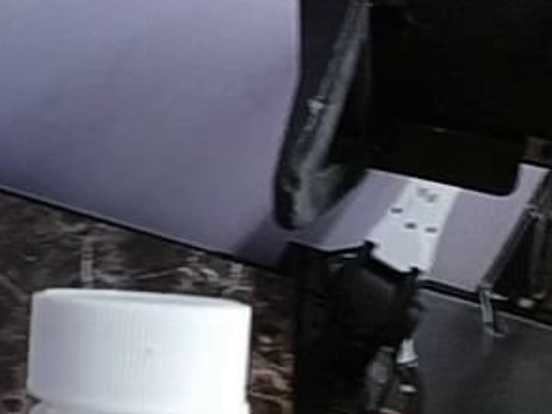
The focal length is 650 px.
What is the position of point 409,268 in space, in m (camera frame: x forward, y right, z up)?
(0.549, 0.116, -0.052)

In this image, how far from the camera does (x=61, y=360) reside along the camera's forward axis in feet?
0.233

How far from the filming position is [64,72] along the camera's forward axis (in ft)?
2.352

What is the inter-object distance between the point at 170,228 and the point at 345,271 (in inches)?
12.80

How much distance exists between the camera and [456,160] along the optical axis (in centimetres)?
20.1

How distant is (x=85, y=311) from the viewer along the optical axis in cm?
7.1

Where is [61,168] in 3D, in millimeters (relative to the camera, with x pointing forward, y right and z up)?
(778, -268, 49)

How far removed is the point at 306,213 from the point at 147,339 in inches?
3.42

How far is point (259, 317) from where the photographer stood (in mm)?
685

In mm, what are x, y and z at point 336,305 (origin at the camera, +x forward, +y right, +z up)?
(569, 54, -86)

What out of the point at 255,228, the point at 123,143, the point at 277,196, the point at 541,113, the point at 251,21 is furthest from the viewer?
the point at 255,228

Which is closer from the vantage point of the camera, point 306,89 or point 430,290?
point 306,89

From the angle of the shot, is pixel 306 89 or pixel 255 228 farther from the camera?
pixel 255 228

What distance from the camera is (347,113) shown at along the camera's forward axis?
7.50 inches

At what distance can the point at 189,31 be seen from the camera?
0.696m

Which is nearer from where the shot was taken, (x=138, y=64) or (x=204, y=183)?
(x=138, y=64)

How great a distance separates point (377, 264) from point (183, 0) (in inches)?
13.87

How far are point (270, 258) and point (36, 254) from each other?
316 millimetres

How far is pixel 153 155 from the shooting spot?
2.530 ft

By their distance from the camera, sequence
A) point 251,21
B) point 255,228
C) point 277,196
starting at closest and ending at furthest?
point 277,196 → point 251,21 → point 255,228

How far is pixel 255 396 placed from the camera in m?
0.584

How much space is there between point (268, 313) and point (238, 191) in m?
0.173

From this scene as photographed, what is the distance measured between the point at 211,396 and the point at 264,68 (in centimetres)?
67.0
